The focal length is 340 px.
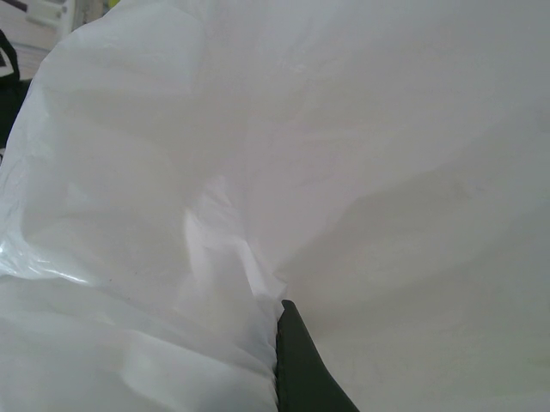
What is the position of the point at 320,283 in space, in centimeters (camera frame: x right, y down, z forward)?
(2.7, 4.5, 19.2)

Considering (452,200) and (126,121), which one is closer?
(452,200)

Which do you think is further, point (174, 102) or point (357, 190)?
point (174, 102)

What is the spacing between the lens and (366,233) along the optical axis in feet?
0.63

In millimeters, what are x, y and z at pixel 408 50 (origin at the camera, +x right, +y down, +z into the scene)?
(78, -89, 193)

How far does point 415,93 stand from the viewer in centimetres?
19.4

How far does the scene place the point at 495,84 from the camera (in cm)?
17.7

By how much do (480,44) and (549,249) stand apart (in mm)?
112

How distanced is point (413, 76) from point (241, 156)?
11.2cm

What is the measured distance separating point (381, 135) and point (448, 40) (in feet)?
0.20

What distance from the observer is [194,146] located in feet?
0.71

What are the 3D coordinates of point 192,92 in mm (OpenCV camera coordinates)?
(-54, -75, 226)

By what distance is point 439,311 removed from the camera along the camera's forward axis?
18.2cm

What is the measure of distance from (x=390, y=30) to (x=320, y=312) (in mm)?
167

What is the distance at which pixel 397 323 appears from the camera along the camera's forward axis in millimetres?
185

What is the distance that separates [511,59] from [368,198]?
0.331 feet

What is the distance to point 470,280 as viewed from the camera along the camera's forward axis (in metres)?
0.18

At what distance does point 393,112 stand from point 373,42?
0.04 meters

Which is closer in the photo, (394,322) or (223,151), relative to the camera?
(394,322)

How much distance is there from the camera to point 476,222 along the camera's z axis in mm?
180

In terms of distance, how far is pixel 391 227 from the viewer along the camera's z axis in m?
0.19
